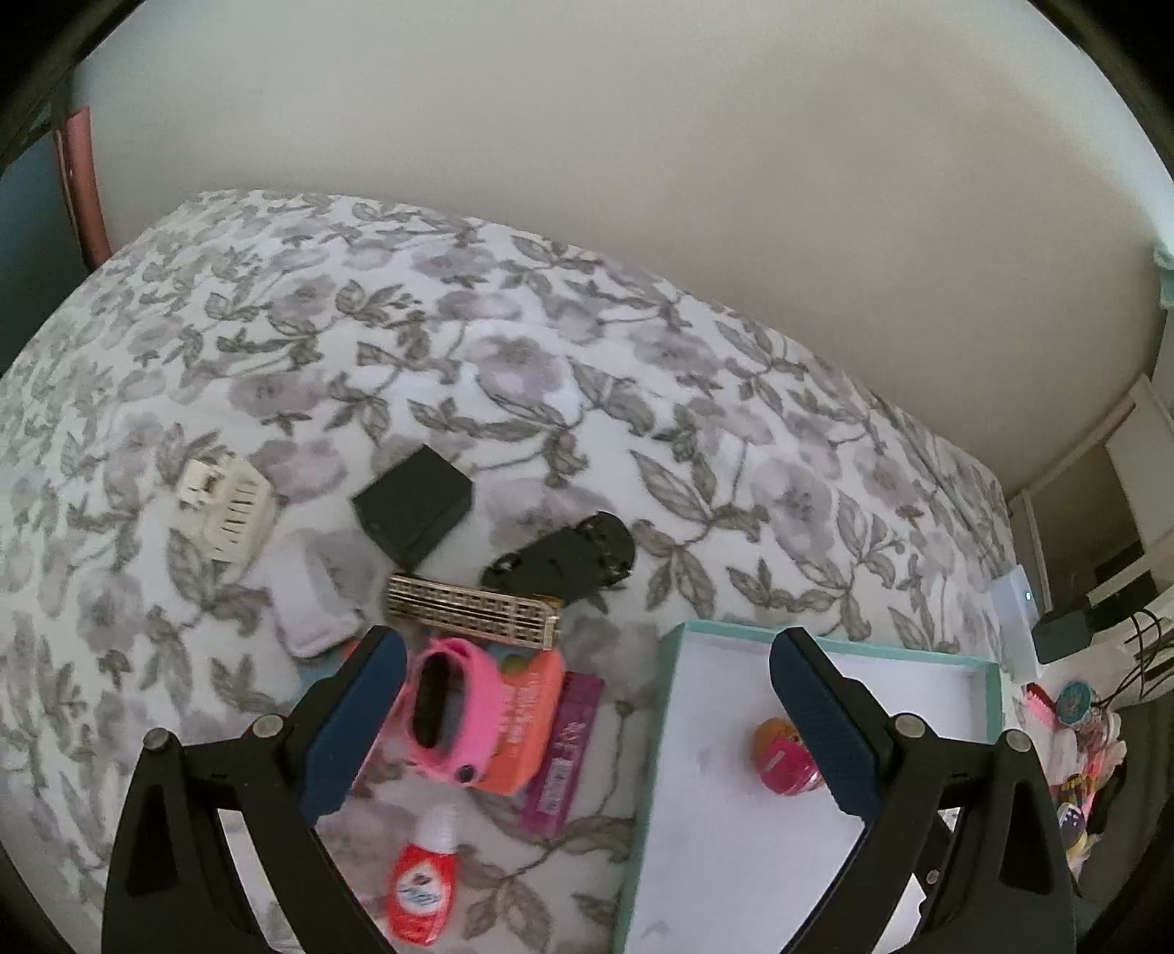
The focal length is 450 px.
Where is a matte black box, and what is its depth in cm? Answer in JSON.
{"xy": [413, 507], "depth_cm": 20.0}
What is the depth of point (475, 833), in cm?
15.6
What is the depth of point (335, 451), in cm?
23.3
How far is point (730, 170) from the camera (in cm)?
31.5
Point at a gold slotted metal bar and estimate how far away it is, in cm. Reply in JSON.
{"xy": [474, 610], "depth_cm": 18.0}
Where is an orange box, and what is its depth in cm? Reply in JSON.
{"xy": [525, 723], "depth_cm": 17.0}
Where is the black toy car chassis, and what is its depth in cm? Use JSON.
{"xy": [562, 562], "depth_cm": 20.4}
